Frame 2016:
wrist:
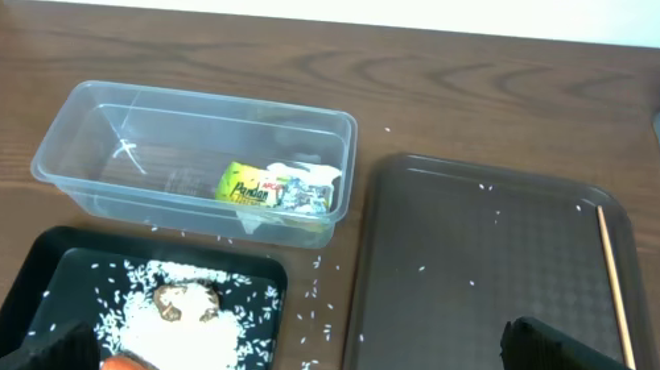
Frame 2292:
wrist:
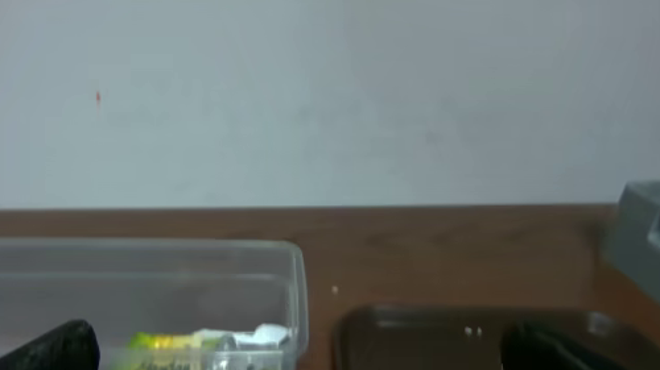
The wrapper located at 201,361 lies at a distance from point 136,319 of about 16 centimetres.
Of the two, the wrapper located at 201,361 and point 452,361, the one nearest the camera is the wrapper located at 201,361.
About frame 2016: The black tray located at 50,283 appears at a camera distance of 44 centimetres.
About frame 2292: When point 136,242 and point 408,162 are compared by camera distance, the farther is point 408,162.
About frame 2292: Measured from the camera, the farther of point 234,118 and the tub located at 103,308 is point 234,118.
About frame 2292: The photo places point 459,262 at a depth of 55 centimetres.
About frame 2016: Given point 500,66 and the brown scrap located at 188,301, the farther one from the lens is point 500,66.
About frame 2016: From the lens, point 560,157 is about 57 centimetres away.
